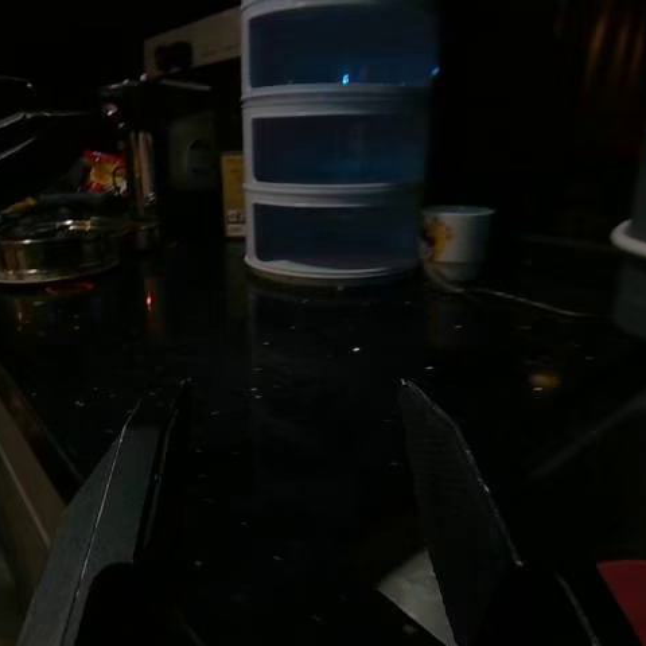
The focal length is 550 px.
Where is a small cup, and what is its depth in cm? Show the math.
Position in the image: (456, 229)
Endpoints: (425, 243), (486, 243)
Span in the image = 486 − 425 = 61 px
True span ≈ 6.9 cm
Depth = focal length × true span ÷ span in the image = 550 × 6.9 ÷ 61 = 62.2 cm
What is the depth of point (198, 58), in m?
1.133
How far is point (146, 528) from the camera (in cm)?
7.2
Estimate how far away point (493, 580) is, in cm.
7.0
